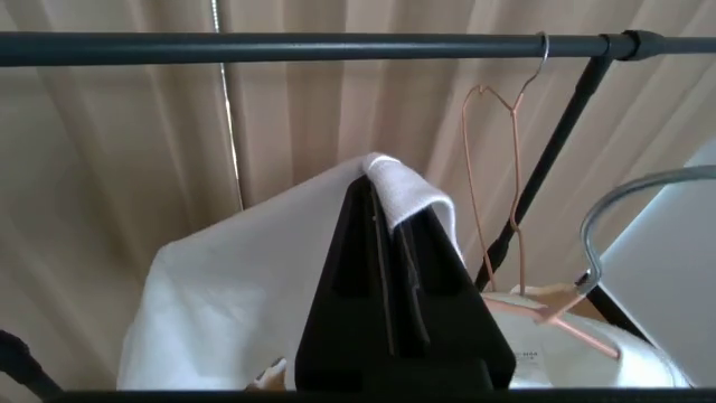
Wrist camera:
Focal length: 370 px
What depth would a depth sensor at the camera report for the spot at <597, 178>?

Estimated at 87 centimetres.

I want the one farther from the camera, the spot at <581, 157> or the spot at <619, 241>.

I'd go with the spot at <619, 241>.

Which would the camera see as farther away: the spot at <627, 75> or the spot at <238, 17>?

That would be the spot at <627, 75>.

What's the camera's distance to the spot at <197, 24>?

Approximately 43 centimetres.

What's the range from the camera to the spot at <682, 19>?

60 centimetres or so.

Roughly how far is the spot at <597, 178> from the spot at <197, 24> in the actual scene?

91 centimetres or so.

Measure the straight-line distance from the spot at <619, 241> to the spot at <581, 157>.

Estimated: 49 centimetres.

